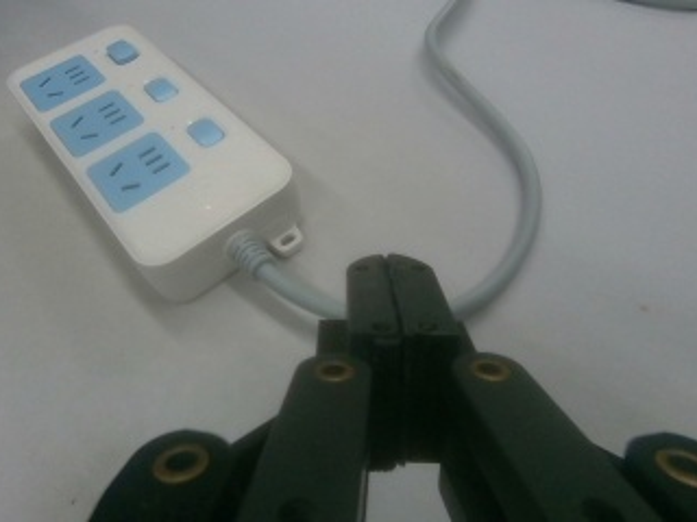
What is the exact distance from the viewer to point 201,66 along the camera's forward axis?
27.9 cm

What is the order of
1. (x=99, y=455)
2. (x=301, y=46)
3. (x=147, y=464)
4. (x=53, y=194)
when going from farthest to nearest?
(x=301, y=46), (x=53, y=194), (x=99, y=455), (x=147, y=464)

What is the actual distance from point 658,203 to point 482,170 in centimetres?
7.6

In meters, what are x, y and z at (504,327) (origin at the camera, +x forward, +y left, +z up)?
(0.178, -0.058, -0.025)

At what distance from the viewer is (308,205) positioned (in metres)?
0.216

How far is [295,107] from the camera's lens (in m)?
0.254

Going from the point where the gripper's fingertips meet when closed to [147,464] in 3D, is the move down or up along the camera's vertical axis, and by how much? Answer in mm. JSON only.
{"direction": "down", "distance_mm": 18}

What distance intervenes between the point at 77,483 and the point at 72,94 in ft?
0.573

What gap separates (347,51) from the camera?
0.278 meters

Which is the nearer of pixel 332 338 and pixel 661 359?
pixel 332 338

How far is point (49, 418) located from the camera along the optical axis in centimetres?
16.9

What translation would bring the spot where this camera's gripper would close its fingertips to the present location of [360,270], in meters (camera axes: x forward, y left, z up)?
(0.003, 0.005, 0.004)

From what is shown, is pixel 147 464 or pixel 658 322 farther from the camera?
pixel 658 322

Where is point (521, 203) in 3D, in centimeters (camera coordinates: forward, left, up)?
(20.9, -7.6, 2.5)

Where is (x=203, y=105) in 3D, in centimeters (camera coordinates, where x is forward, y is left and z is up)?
(21.5, 6.6, 7.1)

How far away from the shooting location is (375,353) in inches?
3.21

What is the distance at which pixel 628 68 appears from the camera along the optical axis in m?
0.257

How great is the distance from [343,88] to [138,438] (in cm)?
19.7

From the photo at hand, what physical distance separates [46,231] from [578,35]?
30.3cm

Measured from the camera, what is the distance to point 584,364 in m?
0.169

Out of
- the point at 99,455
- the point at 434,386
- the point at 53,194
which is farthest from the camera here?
the point at 53,194

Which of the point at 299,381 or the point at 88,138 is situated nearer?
the point at 299,381

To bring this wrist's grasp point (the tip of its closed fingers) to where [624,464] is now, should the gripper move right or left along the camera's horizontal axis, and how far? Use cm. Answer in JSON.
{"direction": "right", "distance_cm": 2.6}

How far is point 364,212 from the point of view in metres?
0.212

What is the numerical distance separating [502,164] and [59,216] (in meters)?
0.210

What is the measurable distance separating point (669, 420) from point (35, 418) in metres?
0.220

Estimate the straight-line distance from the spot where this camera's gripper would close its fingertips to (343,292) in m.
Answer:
0.079
